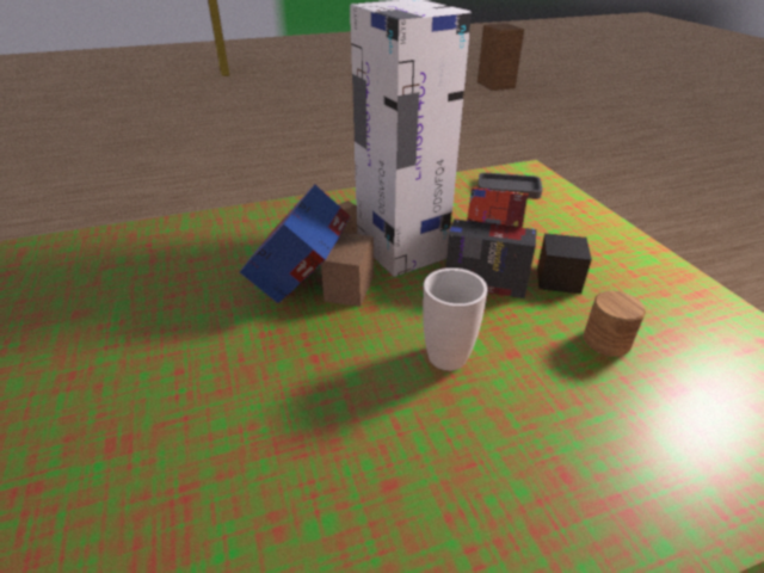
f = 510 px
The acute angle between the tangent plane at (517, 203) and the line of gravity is 32 degrees.
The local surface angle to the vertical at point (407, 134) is 0 degrees.
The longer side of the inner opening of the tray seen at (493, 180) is 77 millimeters.
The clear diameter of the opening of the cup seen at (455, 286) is 43 millimeters.
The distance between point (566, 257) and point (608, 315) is 87 millimeters.
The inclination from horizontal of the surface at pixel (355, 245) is 0 degrees.
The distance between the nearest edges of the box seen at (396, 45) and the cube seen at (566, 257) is 95 millimeters.
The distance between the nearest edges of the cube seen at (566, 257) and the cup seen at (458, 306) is 116 millimeters.
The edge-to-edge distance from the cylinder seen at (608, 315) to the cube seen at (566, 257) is 48 millimeters.
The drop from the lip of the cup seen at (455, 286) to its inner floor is 68 millimeters.
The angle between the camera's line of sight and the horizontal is 37 degrees.
